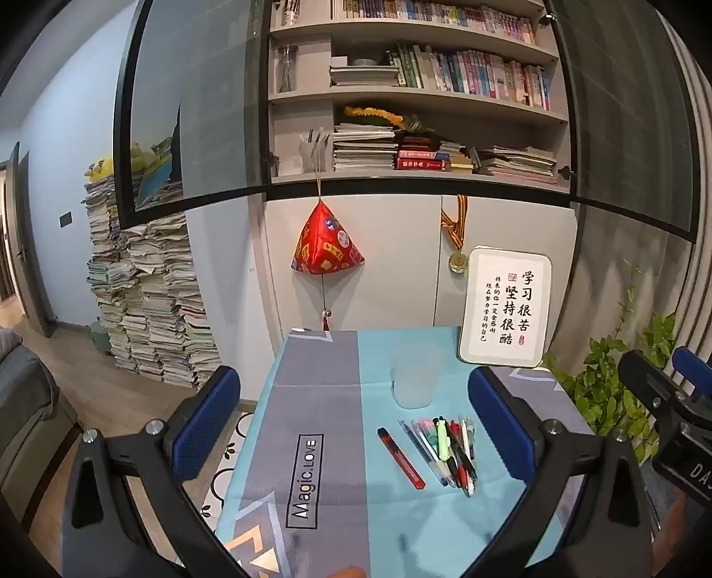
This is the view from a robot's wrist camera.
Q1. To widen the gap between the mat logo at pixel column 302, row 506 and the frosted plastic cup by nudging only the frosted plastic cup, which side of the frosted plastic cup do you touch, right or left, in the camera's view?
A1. left

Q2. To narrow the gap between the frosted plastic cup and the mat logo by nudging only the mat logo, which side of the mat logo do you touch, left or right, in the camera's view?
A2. left

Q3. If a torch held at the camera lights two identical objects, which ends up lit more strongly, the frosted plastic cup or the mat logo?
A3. the mat logo

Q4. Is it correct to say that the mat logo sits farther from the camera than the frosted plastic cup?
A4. no

